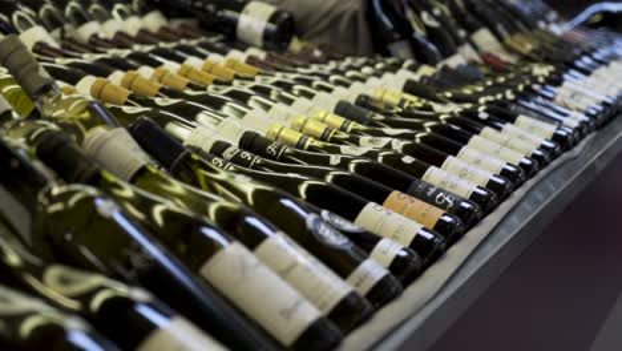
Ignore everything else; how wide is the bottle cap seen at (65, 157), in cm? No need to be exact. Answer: About 3 centimeters
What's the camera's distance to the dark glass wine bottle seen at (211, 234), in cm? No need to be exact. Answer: About 91 centimeters
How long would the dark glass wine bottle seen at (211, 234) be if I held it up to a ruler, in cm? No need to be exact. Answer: About 30 centimeters
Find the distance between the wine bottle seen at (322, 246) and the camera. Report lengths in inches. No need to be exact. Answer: About 40 inches
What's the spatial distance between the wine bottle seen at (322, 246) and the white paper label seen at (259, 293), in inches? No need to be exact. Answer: About 5 inches
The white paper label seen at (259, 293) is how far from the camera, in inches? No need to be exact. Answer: About 35 inches
